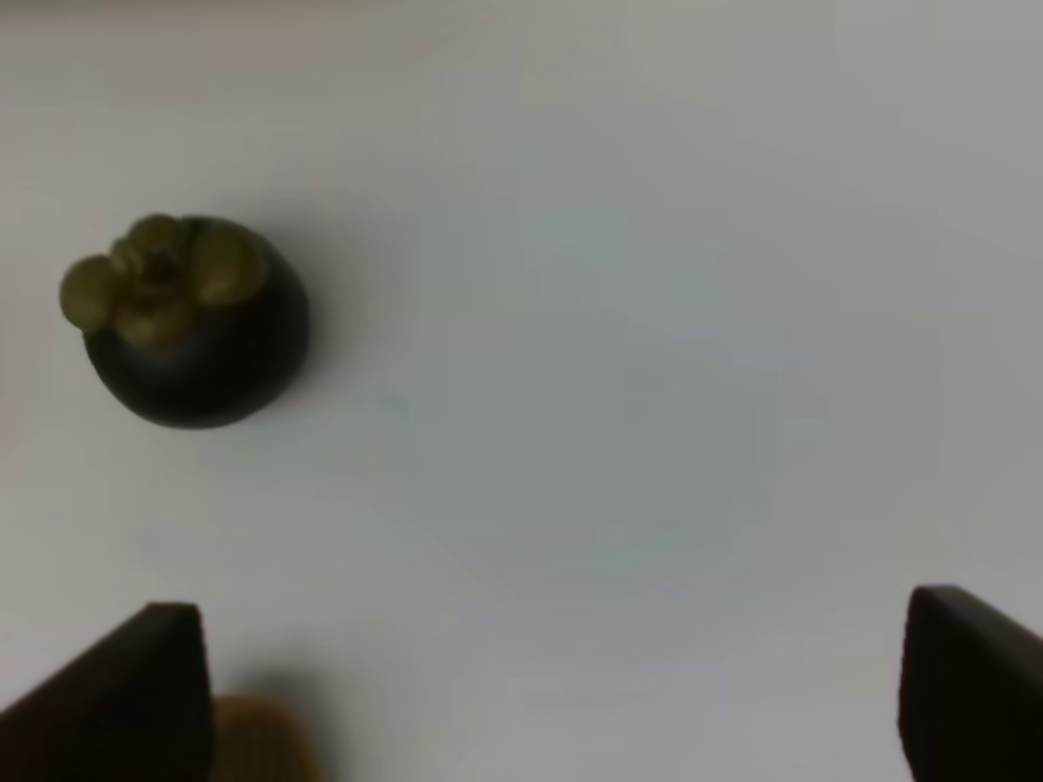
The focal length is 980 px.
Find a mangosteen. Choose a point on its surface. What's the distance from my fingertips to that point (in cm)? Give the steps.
Where the fingertips would meet: at (556, 649), depth ≈ 12.0 cm
Mangosteen: at (189, 316), depth ≈ 25.8 cm
Forward = object depth - fingertip depth = 25.8 - 12.0 = 13.8 cm
Right of the fingertips ≈ -9.0 cm
Down from the fingertips ≈ -5.2 cm
Total distance = √(forward² + right² + down²) = √(13.8² + (-9.0)² + (-5.2)²) = 17.3 cm
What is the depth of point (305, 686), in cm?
30.5
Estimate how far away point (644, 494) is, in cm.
30.7
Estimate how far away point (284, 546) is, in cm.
31.1
